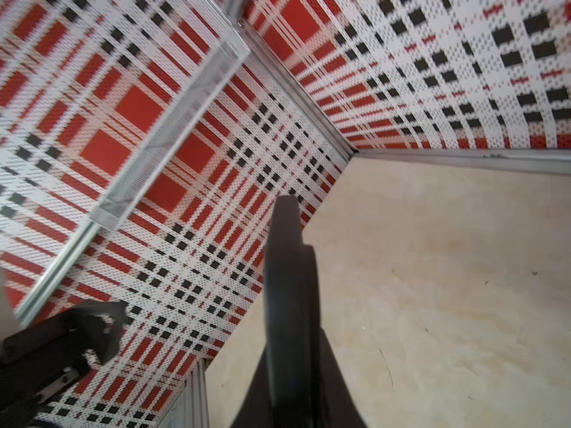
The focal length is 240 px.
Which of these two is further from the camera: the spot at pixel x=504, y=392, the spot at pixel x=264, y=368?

spot at pixel x=504, y=392

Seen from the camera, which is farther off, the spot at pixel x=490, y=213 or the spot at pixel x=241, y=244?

spot at pixel x=241, y=244

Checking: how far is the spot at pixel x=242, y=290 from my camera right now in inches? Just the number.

28.8

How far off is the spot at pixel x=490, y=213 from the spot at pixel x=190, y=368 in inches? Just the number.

32.0

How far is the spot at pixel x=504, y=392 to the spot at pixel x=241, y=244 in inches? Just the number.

22.8

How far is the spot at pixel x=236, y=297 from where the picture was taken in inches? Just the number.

28.7

